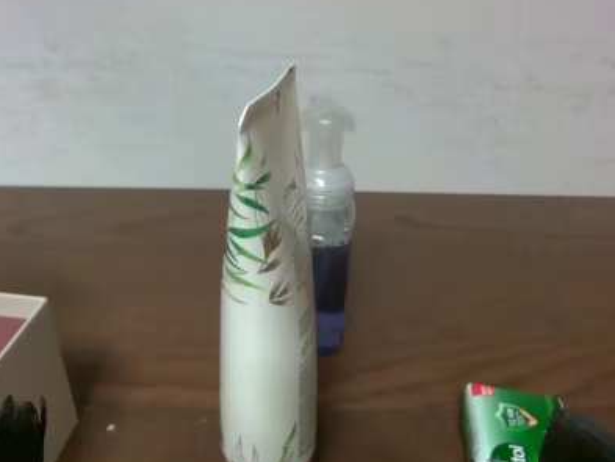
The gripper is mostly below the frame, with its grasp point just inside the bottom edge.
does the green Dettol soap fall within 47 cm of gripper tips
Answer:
Yes
